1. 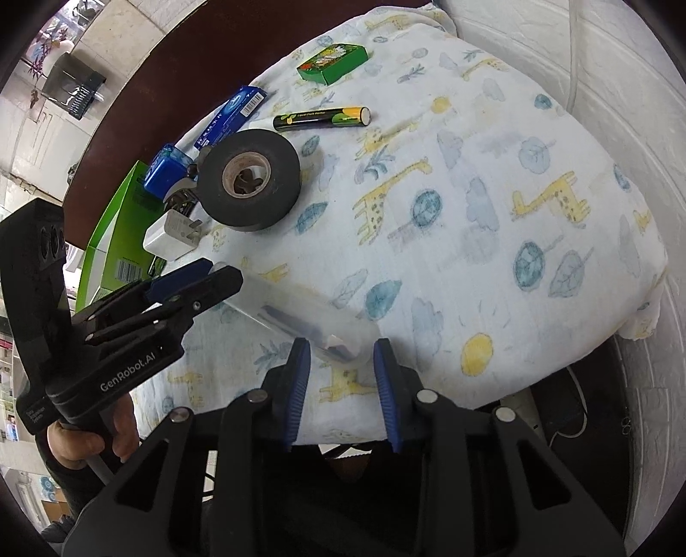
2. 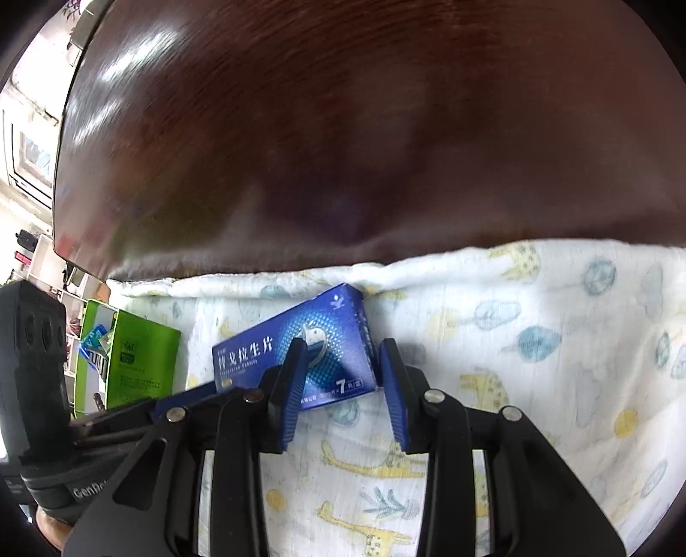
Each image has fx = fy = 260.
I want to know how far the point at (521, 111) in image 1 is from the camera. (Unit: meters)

0.123

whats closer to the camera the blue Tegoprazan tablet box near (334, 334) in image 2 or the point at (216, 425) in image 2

point at (216, 425) in image 2

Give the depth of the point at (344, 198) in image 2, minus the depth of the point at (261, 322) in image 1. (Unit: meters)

-0.065

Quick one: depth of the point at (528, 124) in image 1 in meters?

0.119

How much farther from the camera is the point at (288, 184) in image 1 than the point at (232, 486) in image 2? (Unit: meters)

0.124

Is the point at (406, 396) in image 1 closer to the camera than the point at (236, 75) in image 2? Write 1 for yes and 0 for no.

0

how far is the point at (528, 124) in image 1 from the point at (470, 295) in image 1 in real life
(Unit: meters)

0.126

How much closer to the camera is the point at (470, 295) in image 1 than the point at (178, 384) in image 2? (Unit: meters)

0.078

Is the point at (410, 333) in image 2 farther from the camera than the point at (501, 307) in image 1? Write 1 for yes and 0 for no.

1

